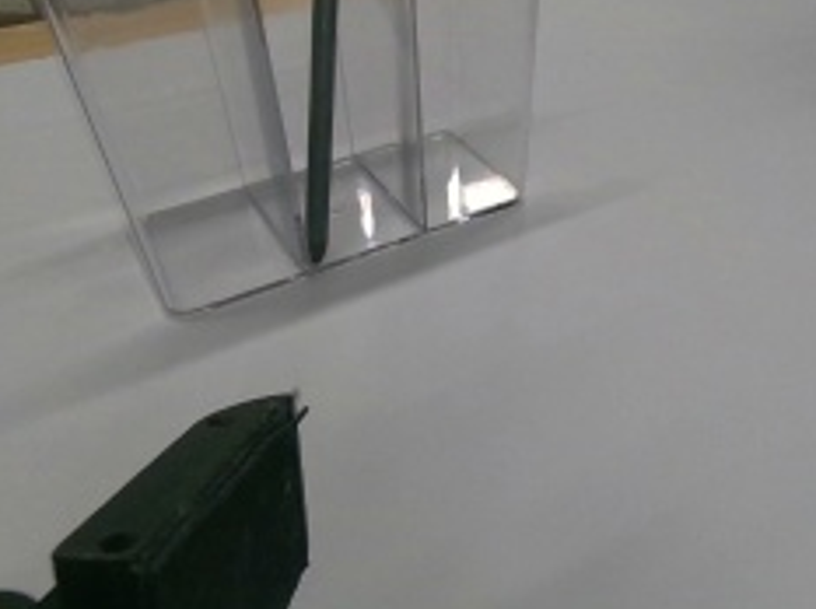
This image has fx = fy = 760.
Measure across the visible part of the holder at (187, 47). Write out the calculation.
Actual size ≈ 12.8 cm
Edge pixels: (99, 143), (527, 143)
Size in the image = 527 − 99 = 428 px
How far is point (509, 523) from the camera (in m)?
0.184
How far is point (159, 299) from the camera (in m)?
0.225
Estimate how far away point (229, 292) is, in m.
0.228
